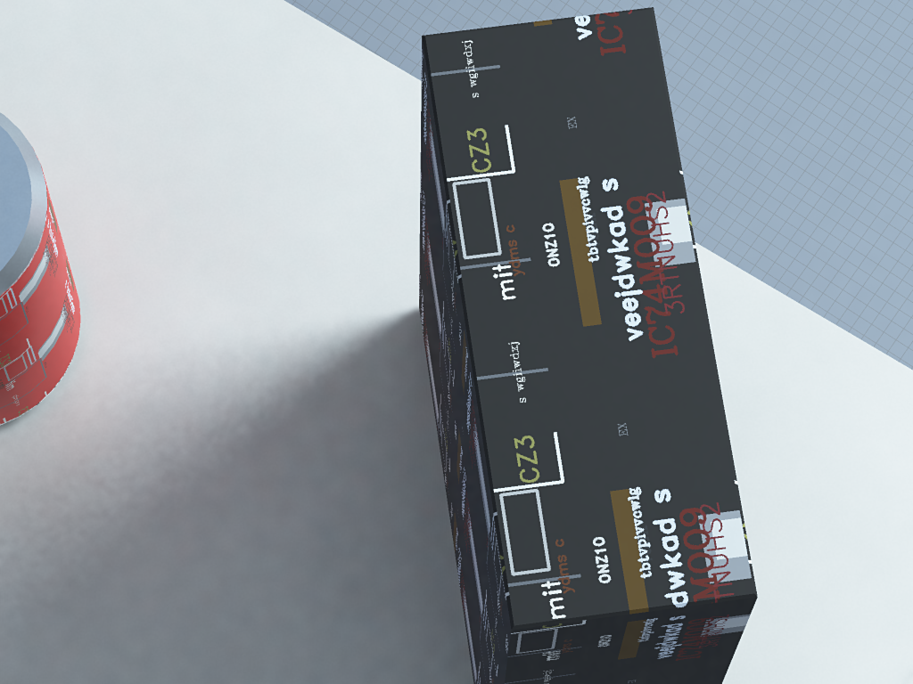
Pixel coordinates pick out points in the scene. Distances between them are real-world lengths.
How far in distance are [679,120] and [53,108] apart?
51.57 inches

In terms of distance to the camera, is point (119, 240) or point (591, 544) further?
point (119, 240)

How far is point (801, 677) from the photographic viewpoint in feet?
3.29

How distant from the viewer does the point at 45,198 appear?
93.6cm

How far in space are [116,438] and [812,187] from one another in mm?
1353

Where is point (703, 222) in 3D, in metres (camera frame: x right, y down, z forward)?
(0.177, -0.086, 2.308)

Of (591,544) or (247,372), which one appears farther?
(247,372)

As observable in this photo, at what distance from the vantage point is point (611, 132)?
83.1 centimetres

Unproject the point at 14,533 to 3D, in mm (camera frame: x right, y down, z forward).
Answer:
(-139, 61, 1013)

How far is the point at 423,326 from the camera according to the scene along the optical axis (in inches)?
40.50

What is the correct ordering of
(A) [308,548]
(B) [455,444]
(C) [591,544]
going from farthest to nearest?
1. (A) [308,548]
2. (B) [455,444]
3. (C) [591,544]

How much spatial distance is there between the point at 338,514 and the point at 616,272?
0.738 feet

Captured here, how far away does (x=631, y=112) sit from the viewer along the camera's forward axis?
2.732 feet

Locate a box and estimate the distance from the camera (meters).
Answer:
(574, 361), 0.810 meters

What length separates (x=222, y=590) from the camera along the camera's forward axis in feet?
3.31

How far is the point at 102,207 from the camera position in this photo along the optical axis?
1.05 meters

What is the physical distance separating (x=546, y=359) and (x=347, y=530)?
0.719 feet

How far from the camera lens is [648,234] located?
0.82 m
